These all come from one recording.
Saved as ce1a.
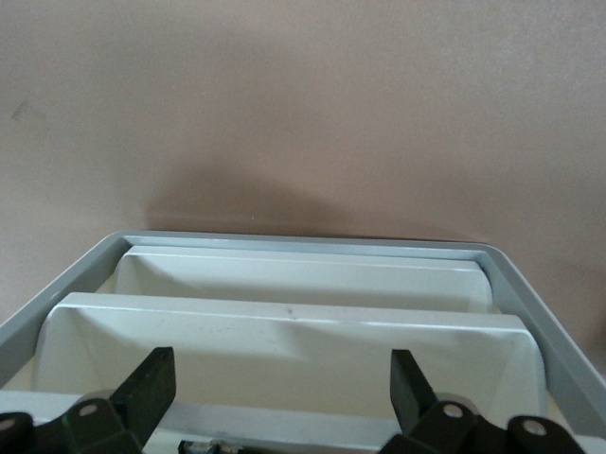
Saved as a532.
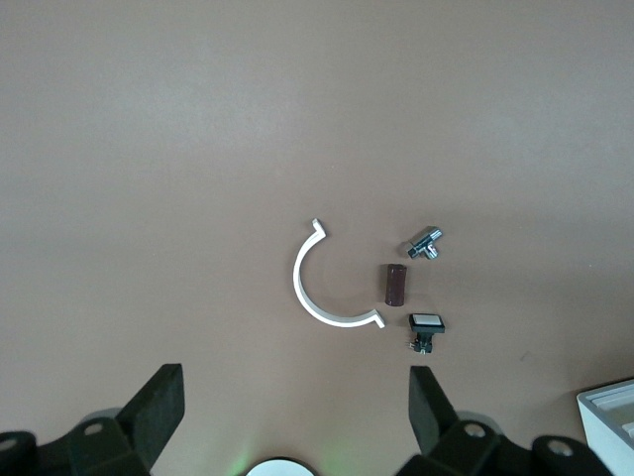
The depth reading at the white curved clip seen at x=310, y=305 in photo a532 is 24 inches.
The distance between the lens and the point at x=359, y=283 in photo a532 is 24 inches.
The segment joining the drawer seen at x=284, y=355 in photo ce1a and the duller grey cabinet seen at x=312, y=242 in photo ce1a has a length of 3 inches.
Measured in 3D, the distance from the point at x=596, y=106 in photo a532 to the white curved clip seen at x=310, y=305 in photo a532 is 20 inches.
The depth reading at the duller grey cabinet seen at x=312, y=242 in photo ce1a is 10 inches.
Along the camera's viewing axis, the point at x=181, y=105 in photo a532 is 22 inches out.
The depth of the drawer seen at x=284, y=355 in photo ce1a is 8 inches.
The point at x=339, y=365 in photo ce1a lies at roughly 8 inches from the camera.
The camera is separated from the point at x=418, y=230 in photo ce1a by 10 inches.
